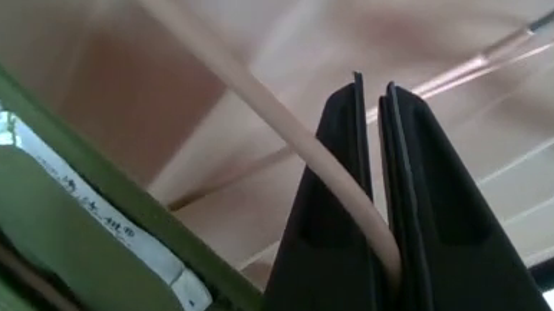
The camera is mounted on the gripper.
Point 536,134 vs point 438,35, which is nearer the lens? Point 438,35.
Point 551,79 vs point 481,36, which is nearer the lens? Point 481,36.
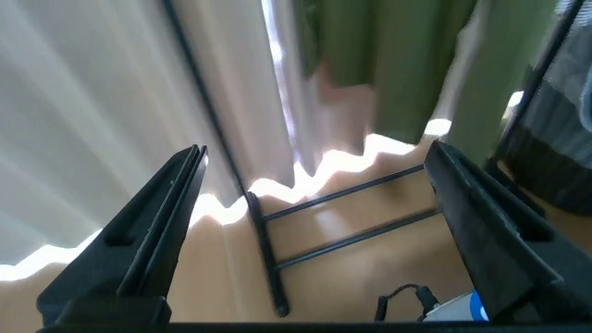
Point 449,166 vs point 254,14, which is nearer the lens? Point 449,166.
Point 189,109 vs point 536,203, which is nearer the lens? Point 189,109.
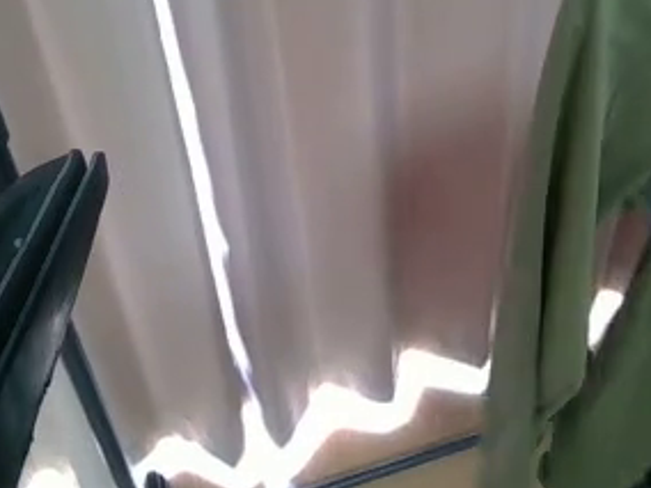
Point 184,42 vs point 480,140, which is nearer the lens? Point 184,42.
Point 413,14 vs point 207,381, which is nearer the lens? Point 413,14.
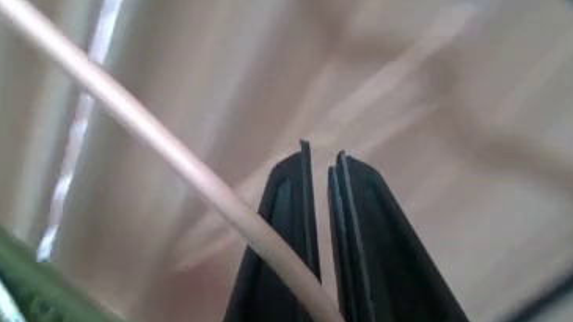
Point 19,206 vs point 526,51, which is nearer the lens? Point 526,51.
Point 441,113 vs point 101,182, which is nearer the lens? Point 441,113.
